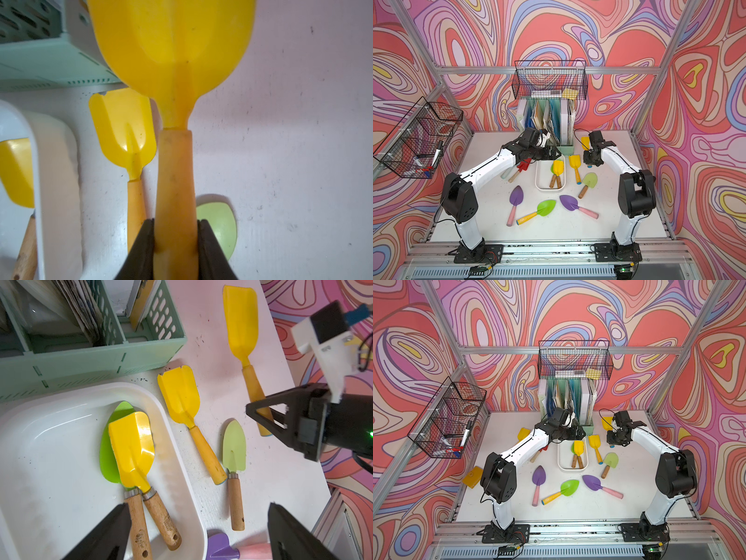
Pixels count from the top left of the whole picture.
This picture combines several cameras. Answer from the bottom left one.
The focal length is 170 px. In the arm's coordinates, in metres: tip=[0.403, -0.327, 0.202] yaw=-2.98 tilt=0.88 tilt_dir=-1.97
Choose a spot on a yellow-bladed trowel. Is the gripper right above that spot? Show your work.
Yellow-bladed trowel: pixel (133, 445)
Where the gripper would land: (130, 484)
Offset right in the picture: about -0.002 m
Offset up in the picture: about 0.047 m
Picture right, in the arm's axes = (cos(yaw), sin(yaw)) = (cos(-2.98), sin(-2.98)) = (-0.987, -0.161)
Picture up, in the arm's axes = (-sin(yaw), cos(yaw)) = (0.161, -0.987)
Move = offset right * picture right + offset up * picture up = -0.002 * (-0.987, -0.161) + 0.047 * (0.161, -0.987) = (0.010, -0.046) m
New position = tip + move = (0.403, -0.327) + (0.010, -0.046) = (0.413, -0.373) m
Distance to move = sqrt(0.010^2 + (-0.046)^2) = 0.047 m
Lined up (within 0.02 m)? 0.047 >= 0.02, so no
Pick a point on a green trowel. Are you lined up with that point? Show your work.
Green trowel: pixel (107, 456)
Where the gripper would land: (130, 484)
Offset right in the picture: about -0.030 m
Offset up in the picture: about 0.033 m
Picture right, in the arm's axes = (cos(yaw), sin(yaw)) = (cos(-2.98), sin(-2.98)) = (-0.987, -0.161)
Picture up, in the arm's axes = (-sin(yaw), cos(yaw)) = (0.161, -0.987)
Move = offset right * picture right + offset up * picture up = -0.030 * (-0.987, -0.161) + 0.033 * (0.161, -0.987) = (0.035, -0.028) m
New position = tip + move = (0.403, -0.327) + (0.035, -0.028) = (0.438, -0.355) m
Distance to move = sqrt(0.035^2 + (-0.028)^2) = 0.045 m
Lined up (within 0.02 m)? 0.045 >= 0.02, so no
